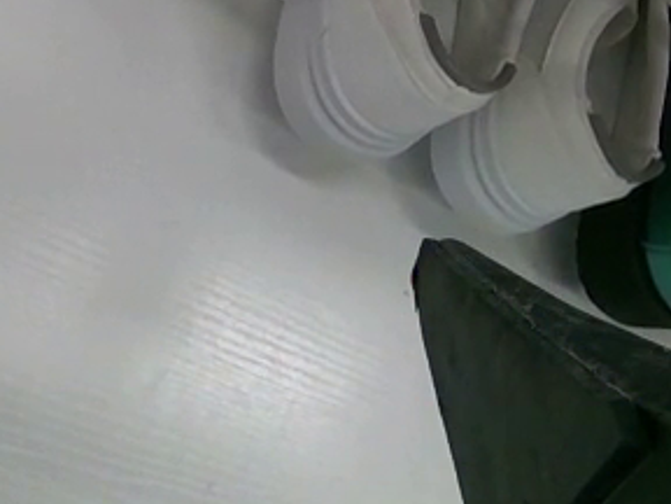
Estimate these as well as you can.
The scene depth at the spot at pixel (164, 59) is 37.0 cm.
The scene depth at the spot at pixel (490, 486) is 12.4 cm.
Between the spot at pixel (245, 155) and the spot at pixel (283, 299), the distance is 6.5 cm.
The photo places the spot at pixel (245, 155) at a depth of 39.2 cm.
